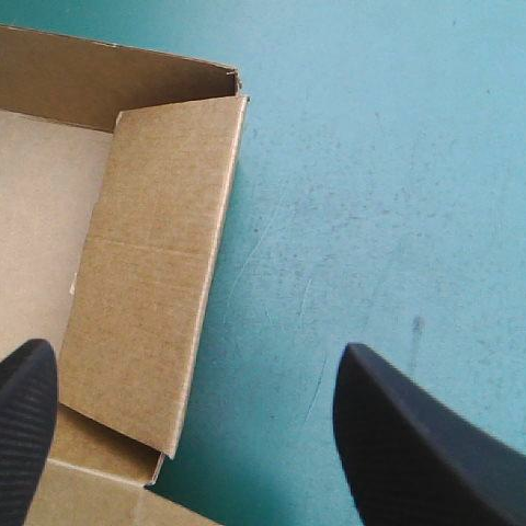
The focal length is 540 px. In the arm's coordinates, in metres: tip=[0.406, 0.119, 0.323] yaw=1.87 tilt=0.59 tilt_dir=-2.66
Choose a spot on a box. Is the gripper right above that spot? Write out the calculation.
Box: pixel (75, 159)
Spot straight below the gripper: (231, 366)
Offset right in the picture ≈ -0.113 m
Offset up in the picture ≈ 0.144 m
Picture right, in the arm's axes = (cos(yaw), sin(yaw)) = (cos(1.87), sin(1.87)) = (-0.295, 0.956)
Picture up, in the arm's axes = (-sin(yaw), cos(yaw)) = (-0.956, -0.295)
Move = offset right × picture right + offset up × picture up = -0.113 × (-0.295, 0.956) + 0.144 × (-0.956, -0.295) = (-0.104, -0.151) m
Target = tip + move = (0.406, 0.119) + (-0.104, -0.151) = (0.302, -0.032) m
Distance to move = √((-0.104)² + (-0.151)²) = 0.183 m
Lined up (within 0.02 m)? 0.183 ≥ 0.02, so no
